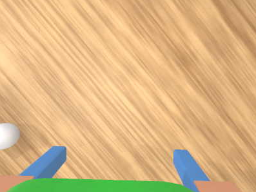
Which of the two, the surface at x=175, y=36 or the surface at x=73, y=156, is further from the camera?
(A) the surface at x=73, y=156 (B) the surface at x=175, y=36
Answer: A
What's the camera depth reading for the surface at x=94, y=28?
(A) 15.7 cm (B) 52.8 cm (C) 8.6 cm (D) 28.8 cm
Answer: A
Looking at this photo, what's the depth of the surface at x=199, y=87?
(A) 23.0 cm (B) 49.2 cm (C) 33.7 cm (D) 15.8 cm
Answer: D
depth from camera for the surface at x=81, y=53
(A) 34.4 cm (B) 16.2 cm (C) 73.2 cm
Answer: B
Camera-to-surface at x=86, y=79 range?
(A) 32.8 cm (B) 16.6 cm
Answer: B
